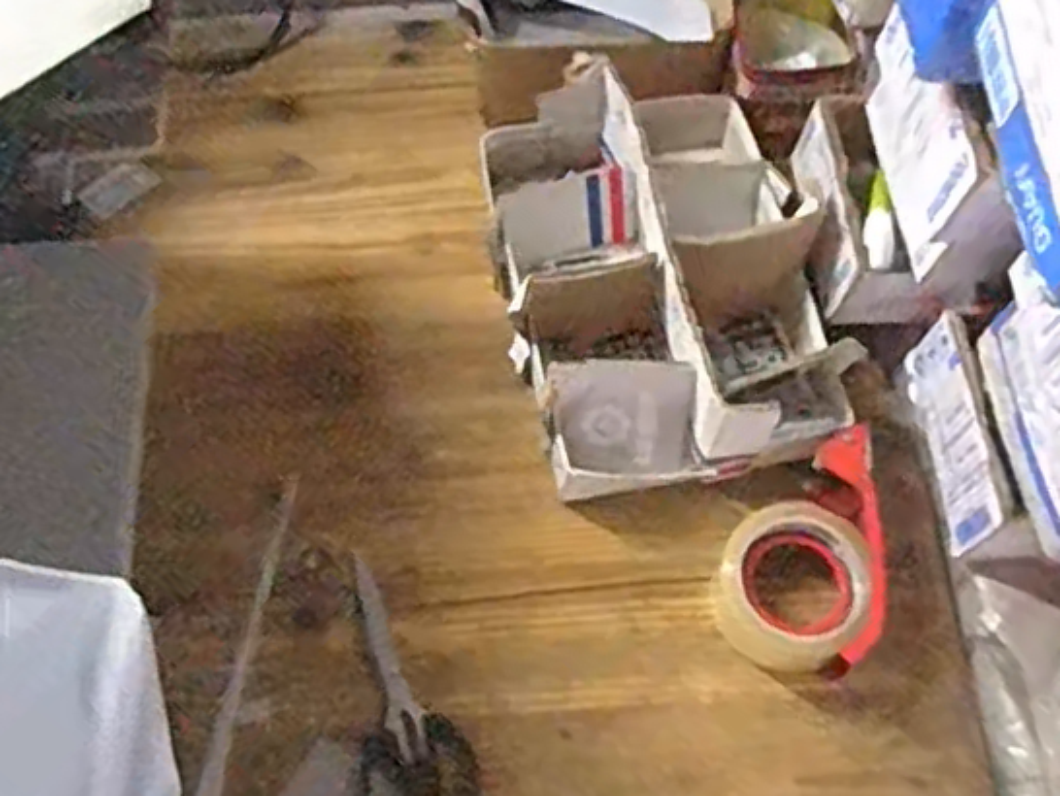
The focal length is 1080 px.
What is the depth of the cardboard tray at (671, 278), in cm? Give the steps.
Edge pixels: (596, 57), (717, 481)
Actual size ≈ 32.1 cm
Size in the image = √((717 − 596)² + (481 − 57)²) = 441 px
Depth = focal length × actual size ÷ size in the image = 1080 × 32.1 ÷ 441 = 78.6 cm
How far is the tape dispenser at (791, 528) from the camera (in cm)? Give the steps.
Edge pixels: (840, 431), (840, 676)
Actual size ≈ 16.1 cm
Size in the image = 676 − 431 = 245 px
Depth = focal length × actual size ÷ size in the image = 1080 × 16.1 ÷ 245 = 71.0 cm
